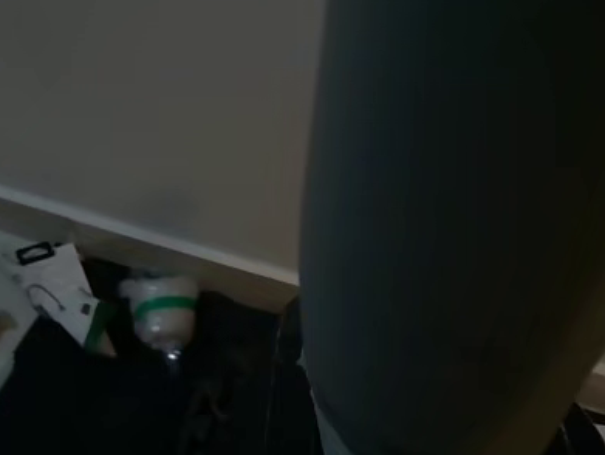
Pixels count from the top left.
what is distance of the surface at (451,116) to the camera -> It's about 4.5 centimetres away.
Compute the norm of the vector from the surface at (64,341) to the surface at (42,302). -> Estimated: 5.8 centimetres.
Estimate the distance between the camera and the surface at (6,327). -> 84.8 centimetres or so.
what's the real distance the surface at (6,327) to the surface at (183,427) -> About 28.7 centimetres, straight-line.
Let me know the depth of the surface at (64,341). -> Close to 83.1 centimetres.
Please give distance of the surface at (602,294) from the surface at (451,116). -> That's roughly 2.2 centimetres.
